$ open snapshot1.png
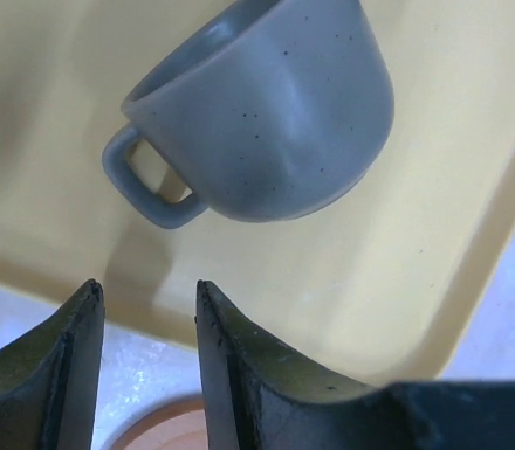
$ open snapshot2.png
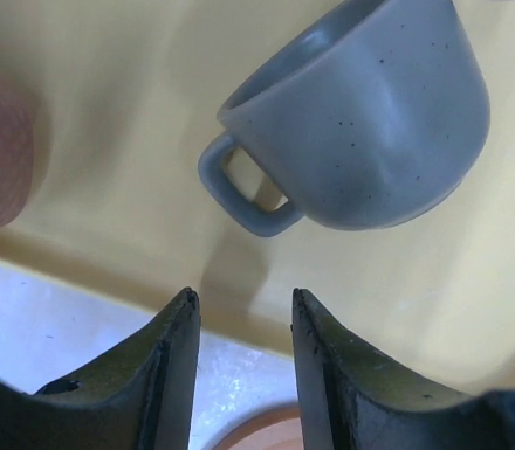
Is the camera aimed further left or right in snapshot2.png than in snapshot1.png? left
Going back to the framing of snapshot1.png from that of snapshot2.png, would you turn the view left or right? right
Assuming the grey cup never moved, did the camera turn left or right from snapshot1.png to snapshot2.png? left
